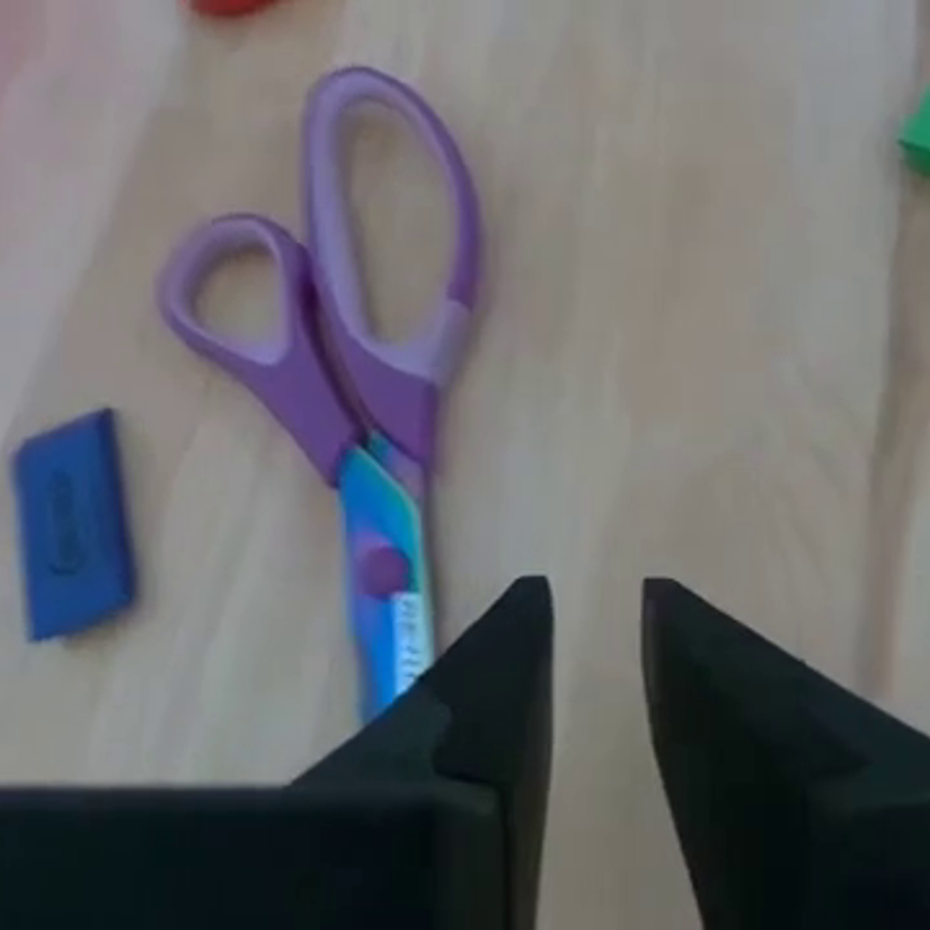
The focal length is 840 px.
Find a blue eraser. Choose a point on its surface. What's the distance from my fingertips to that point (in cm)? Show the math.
Where the fingertips would meet: at (601, 619), depth ≈ 11.0 cm
Blue eraser: at (65, 463), depth ≈ 17.9 cm
Forward = object depth − fingertip depth = 17.9 − 11.0 = 6.9 cm
Right of the fingertips ≈ -10.8 cm
Down from the fingertips ≈ -2.1 cm
Distance = √(forward² + right² + down²) = √(6.9² + (-10.8)² + (-2.1)²) = 13.0 cm
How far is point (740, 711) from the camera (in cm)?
7.0
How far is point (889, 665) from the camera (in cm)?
14.2
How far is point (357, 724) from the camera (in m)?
0.155
